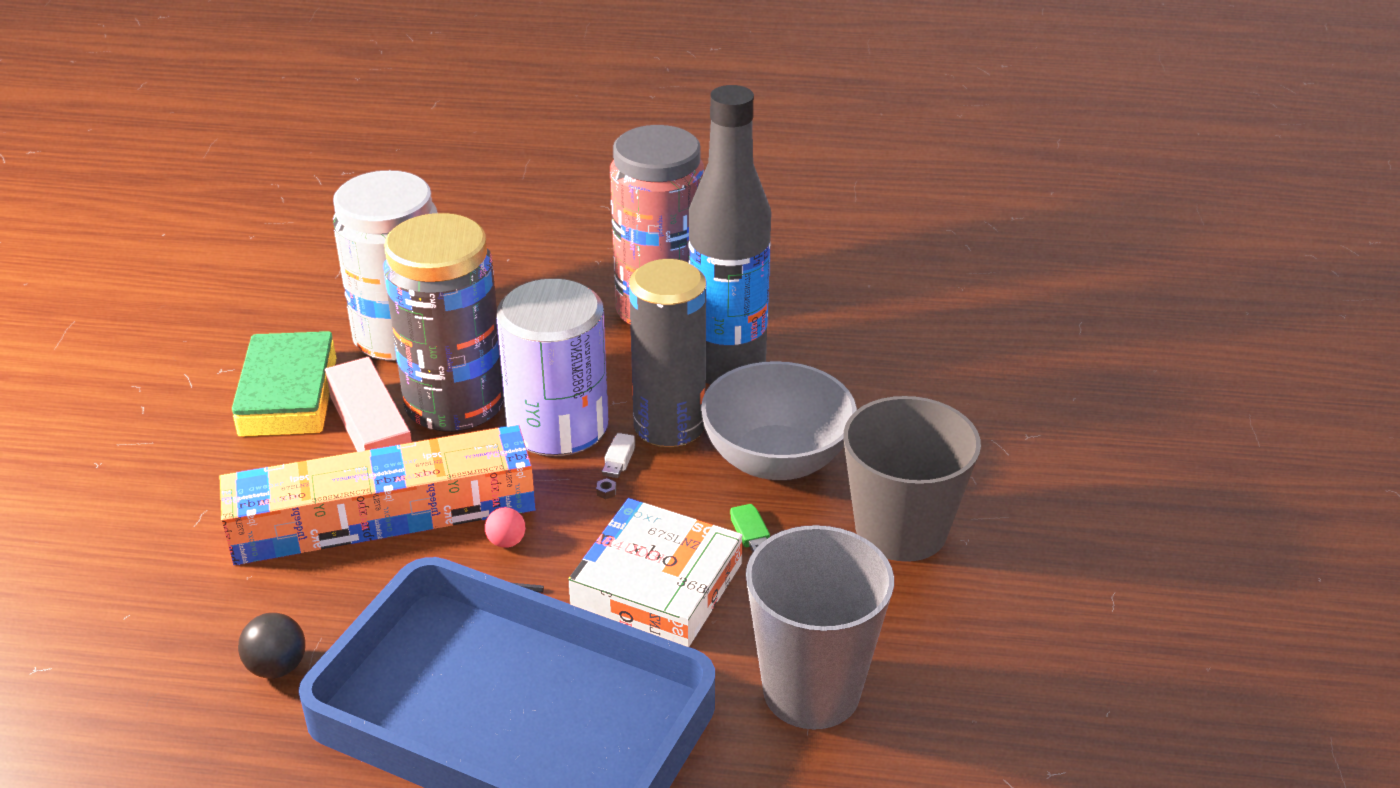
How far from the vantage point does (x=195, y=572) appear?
3.309 ft

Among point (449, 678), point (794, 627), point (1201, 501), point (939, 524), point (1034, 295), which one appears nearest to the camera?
point (794, 627)

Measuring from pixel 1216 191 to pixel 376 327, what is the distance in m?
0.771

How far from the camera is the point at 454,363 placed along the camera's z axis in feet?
3.545

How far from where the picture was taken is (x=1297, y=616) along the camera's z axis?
0.980 meters

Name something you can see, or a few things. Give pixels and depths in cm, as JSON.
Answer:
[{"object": "jar", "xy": [651, 200], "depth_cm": 114.4}, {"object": "tray", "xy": [505, 689], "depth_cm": 92.6}]

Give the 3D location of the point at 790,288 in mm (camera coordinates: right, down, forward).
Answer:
(76, -88, 1275)

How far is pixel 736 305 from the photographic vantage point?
1122 millimetres

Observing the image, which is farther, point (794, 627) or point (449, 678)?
point (449, 678)

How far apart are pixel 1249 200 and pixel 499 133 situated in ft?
2.318

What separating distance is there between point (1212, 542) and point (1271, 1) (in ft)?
3.089

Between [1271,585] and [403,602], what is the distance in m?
0.565

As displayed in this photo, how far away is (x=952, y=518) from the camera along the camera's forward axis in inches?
39.70

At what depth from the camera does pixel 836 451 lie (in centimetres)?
105.5

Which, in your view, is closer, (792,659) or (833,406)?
(792,659)

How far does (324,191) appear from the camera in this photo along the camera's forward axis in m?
1.398

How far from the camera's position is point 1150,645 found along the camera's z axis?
960 mm

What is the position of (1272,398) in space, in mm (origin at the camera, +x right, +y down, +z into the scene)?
(435, 3, 1159)
